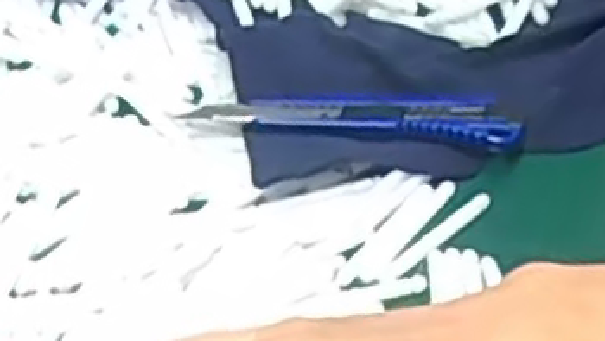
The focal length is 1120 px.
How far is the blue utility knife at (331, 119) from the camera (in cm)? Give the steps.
Opposite edges: (193, 108), (522, 142)
Real size parallel to the image plane ≈ 13.9 cm
Apparent size = √((522 − 193)² + (142 − 108)²) = 331 px
Distance = focal length × real size / apparent size = 1120 × 13.9 / 331 = 47.0 cm
